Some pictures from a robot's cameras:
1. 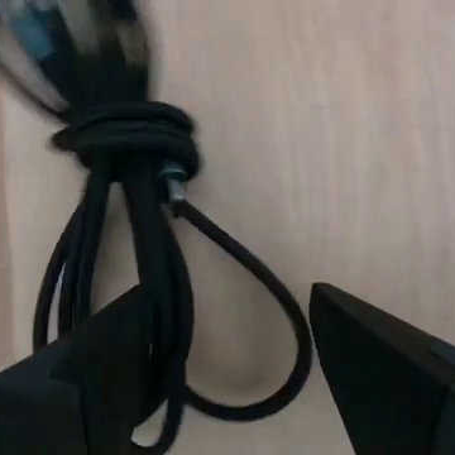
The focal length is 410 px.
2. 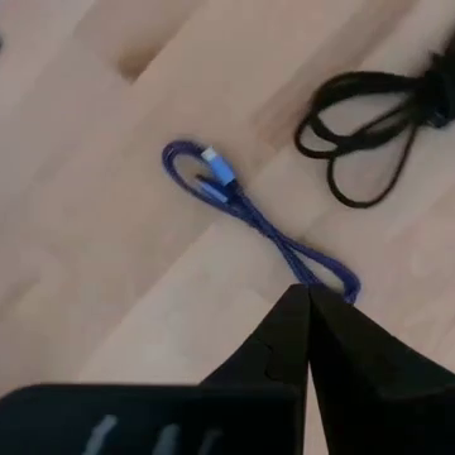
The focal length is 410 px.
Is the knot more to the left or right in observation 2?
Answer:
right
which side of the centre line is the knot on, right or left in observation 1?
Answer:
left
